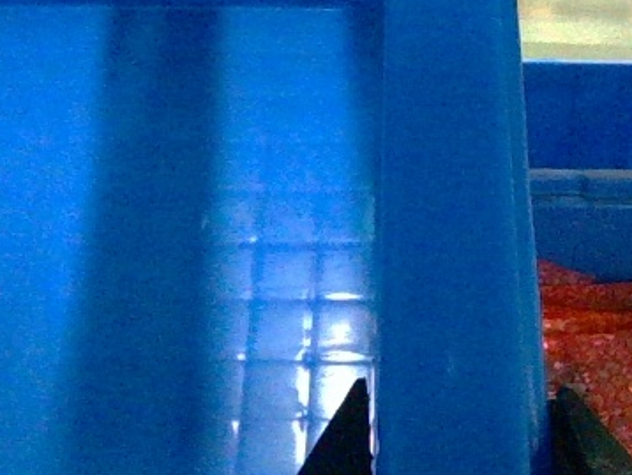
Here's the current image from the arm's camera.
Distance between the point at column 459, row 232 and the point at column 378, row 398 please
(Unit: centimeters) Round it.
approx. 2 cm
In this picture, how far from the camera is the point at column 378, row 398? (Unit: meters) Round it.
approx. 0.08 m
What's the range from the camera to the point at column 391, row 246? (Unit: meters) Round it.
approx. 0.08 m
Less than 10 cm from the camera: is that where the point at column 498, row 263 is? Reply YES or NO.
YES
